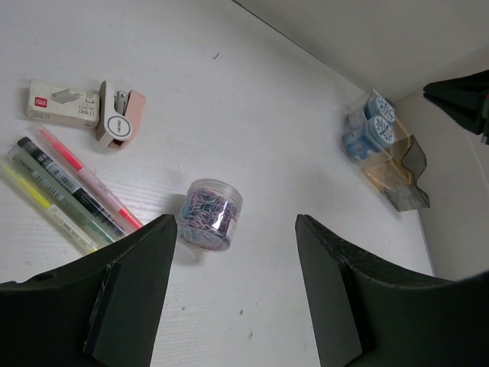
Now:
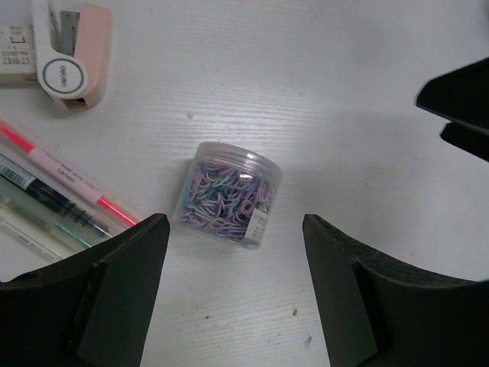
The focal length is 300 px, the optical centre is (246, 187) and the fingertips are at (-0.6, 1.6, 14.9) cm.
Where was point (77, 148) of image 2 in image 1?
[108, 174]
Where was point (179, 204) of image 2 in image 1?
[179, 215]
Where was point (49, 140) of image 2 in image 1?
[91, 165]
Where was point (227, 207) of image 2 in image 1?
[213, 218]
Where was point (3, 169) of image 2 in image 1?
[61, 176]
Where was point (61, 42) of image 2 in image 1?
[116, 107]
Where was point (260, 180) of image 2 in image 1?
[231, 205]
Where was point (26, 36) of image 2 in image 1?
[95, 100]
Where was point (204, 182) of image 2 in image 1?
[199, 201]
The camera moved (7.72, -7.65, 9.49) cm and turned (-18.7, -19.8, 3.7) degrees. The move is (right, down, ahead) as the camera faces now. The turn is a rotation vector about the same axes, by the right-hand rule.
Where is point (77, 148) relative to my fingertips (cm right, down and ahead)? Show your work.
Match in image 1: (108, 174)
Lens distortion: small
With the camera's turn undone = (108, 174) rotated by (18.7, 19.8, -3.7) degrees = (213, 82)
Disparity in x = 213 - 77 = 136 px
Pixels from centre = 213 - 246 = -33 px
Depth = (focal length × move right - pixels from centre × move ahead) / disparity = (300 × 7.72 - (-33) × 9.49) / 136 = (2316 - (-313.17)) / 136 = 2629.17 / 136 = 19.3 cm
Right of the camera = (x - centre x) × depth / focal length = (77 - 246) × 19.3 / 300 = -10.9 cm
Down from the camera = (y - centre y) × depth / focal length = (148 - 187) × 19.3 / 300 = -2.5 cm
Offset = (right, down, depth) - fingertips = (-10.9, -2.5, 19.3) - (-0.6, 1.6, 14.9) = (-10.3, -4.1, 4.4) cm
Would closing now pinch that exact spot? no
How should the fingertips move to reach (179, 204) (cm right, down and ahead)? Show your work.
Match in image 1: (179, 215)
Lens distortion: small
With the camera's turn undone = (179, 215) rotated by (18.7, 19.8, -3.7) degrees = (283, 116)
Disparity in x = 283 - 179 = 104 px
Pixels from centre = 283 - 246 = 37 px
Depth = (focal length × move right - pixels from centre × move ahead) / disparity = (300 × 7.72 - 37 × 9.49) / 104 = (2316 - 351.13) / 104 = 1964.87 / 104 = 18.9 cm
Right of the camera = (x - centre x) × depth / focal length = (179 - 246) × 18.9 / 300 = -4.2 cm
Down from the camera = (y - centre y) × depth / focal length = (204 - 187) × 18.9 / 300 = 1.1 cm
Offset = (right, down, depth) - fingertips = (-4.2, 1.1, 18.9) - (-0.6, 1.6, 14.9) = (-3.6, -0.5, 4.0) cm
Would closing now pinch that exact spot? no
